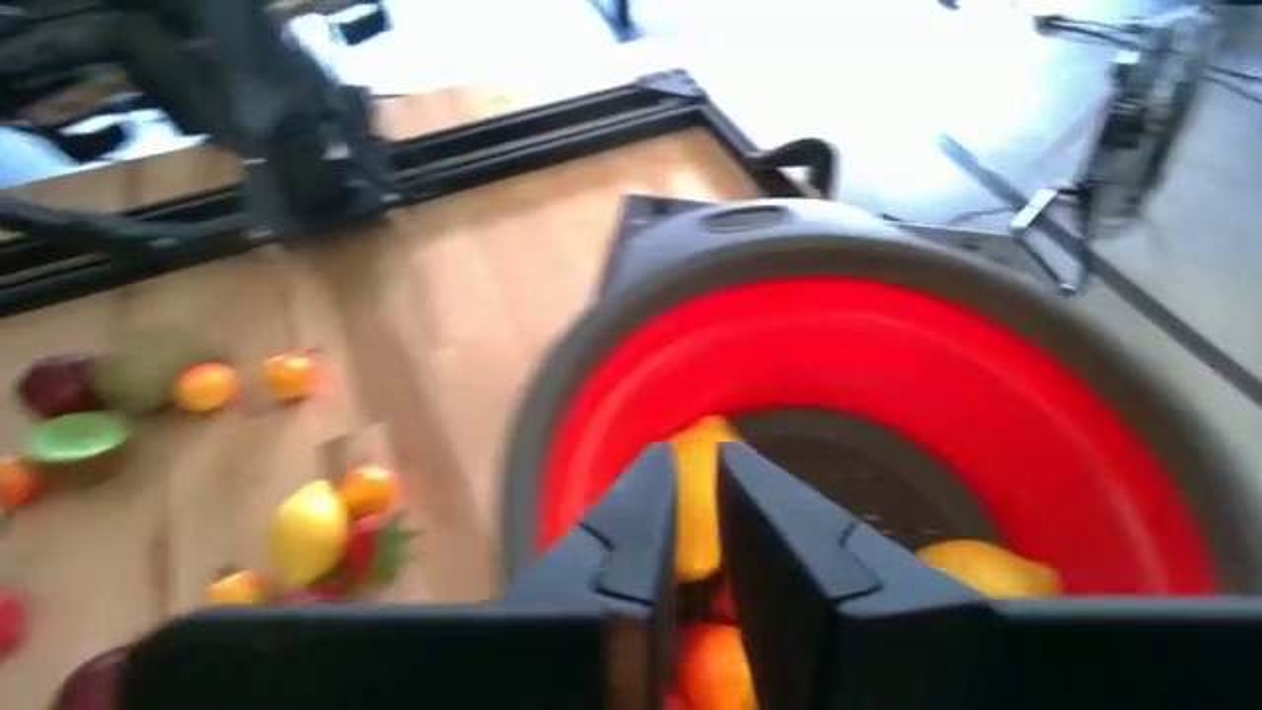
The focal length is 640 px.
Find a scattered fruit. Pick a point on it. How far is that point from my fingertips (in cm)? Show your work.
Where the fingertips would meet: pixel (705, 463), depth ≈ 10.9 cm
Scattered fruit: pixel (312, 521), depth ≈ 35.2 cm
Forward = object depth - fingertip depth = 35.2 - 10.9 = 24.3 cm
Right of the fingertips ≈ -19.4 cm
Down from the fingertips ≈ 7.4 cm
Total distance = sqrt(forward^2 + right^2 + down^2) = sqrt(24.3^2 + (-19.4)^2 + 7.4^2) = 32.0 cm
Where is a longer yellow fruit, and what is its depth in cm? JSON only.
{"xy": [699, 551], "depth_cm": 20.5}
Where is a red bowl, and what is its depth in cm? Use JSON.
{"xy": [931, 348], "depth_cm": 23.2}
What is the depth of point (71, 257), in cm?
51.6
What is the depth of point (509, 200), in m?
0.576
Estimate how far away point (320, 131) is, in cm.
49.5
